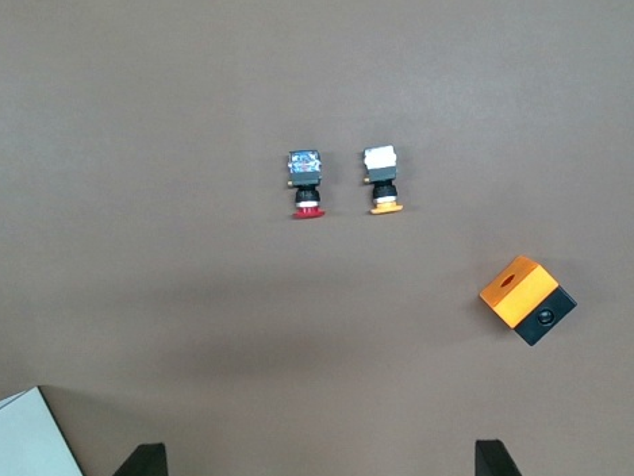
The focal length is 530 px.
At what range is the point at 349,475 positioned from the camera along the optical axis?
0.688 m

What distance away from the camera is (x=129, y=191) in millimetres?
666

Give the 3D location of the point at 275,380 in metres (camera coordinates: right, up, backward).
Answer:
(-0.054, -0.186, -0.680)

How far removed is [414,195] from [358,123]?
10.9 centimetres

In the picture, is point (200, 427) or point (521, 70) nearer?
point (521, 70)

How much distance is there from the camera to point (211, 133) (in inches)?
25.51

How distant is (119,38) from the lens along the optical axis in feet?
2.112

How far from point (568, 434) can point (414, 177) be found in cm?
39.6

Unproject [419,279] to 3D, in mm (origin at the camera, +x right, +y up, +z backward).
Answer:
(129, -52, -648)

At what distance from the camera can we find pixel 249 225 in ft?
2.158

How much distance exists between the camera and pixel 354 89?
2.055 ft

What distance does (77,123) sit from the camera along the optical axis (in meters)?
0.661

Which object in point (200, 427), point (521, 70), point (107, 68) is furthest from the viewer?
point (200, 427)

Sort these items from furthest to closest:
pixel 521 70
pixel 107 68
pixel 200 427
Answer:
pixel 200 427, pixel 107 68, pixel 521 70

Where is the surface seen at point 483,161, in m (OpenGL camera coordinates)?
(0.202, 0.092, -0.624)

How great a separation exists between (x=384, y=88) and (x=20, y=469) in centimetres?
61.5

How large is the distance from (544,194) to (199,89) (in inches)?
17.11

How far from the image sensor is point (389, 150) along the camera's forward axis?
0.606m

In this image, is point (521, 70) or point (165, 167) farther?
point (165, 167)

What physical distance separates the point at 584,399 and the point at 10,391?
29.80 inches

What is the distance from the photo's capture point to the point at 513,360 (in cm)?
65.0

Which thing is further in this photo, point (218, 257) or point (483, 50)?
point (218, 257)

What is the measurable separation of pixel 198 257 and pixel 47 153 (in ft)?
0.726
